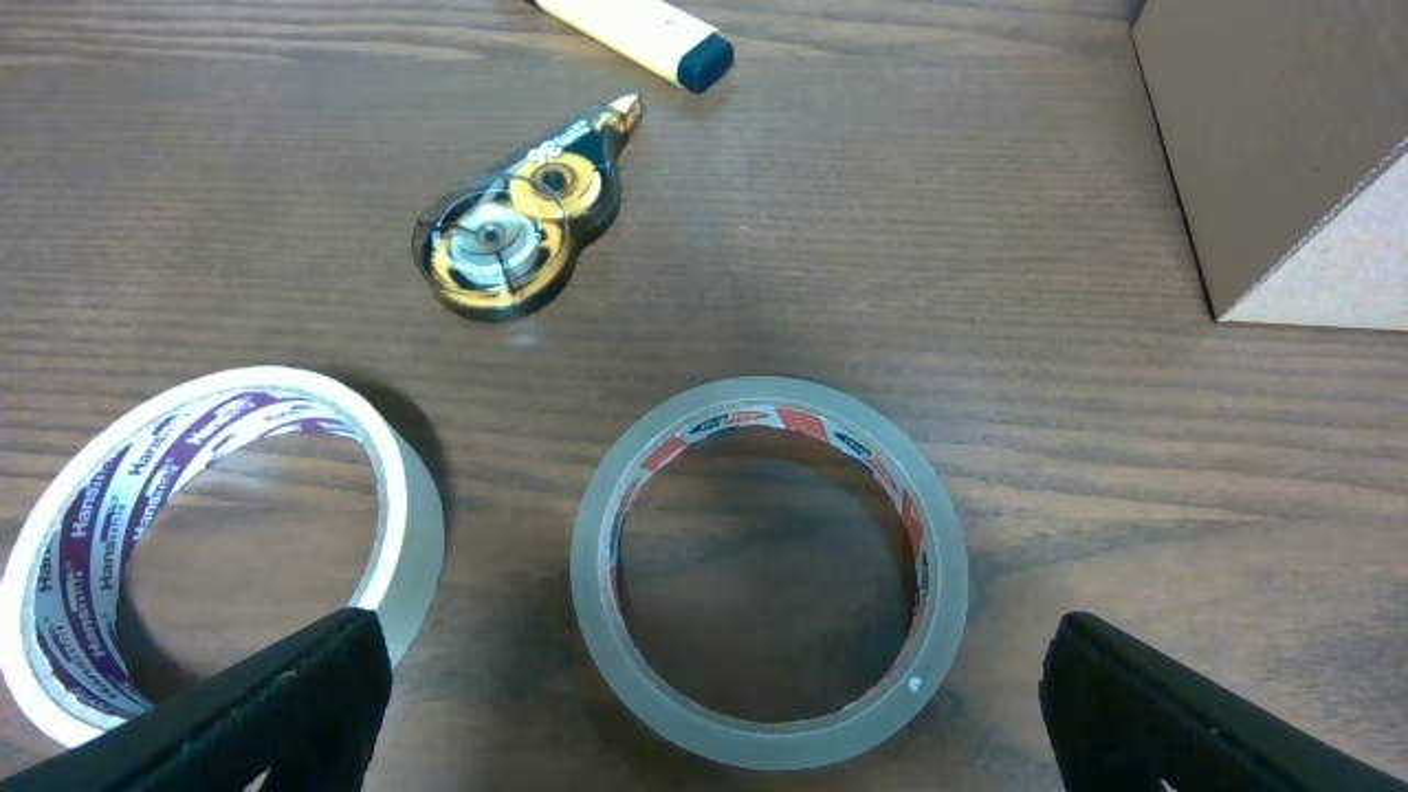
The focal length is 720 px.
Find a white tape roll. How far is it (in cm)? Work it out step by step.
Location: (775, 403)
Opposite edges: (573, 573), (966, 573)
Apparent size = 966 - 573 = 393 px
Actual size ≈ 9.2 cm
Depth = focal length · actual size / apparent size = 720 · 9.2 / 393 = 16.9 cm
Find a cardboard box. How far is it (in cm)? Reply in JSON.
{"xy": [1272, 73], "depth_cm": 18.7}
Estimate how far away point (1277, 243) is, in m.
0.183
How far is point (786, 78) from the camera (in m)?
0.264
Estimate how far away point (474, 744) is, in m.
0.163
